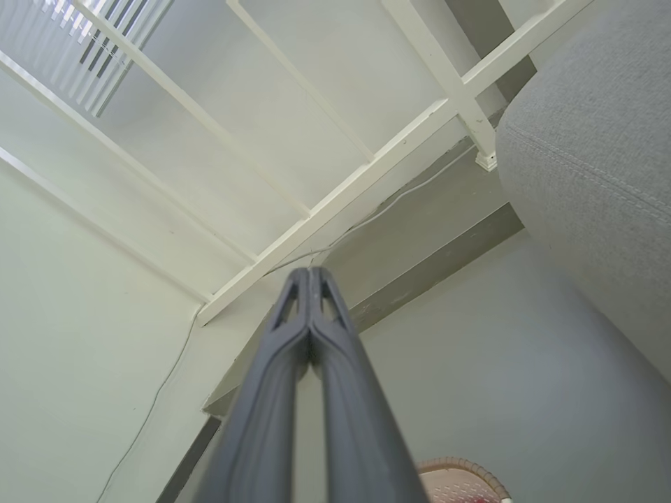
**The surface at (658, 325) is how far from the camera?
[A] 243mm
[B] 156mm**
A

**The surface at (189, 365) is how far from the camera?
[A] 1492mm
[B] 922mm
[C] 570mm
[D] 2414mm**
B

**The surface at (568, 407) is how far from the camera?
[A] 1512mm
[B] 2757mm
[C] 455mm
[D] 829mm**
C

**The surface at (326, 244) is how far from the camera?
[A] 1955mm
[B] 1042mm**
B

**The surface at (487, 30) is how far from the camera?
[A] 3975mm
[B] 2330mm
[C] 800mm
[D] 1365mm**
C

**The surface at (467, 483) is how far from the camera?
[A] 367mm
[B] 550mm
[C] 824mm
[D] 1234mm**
A

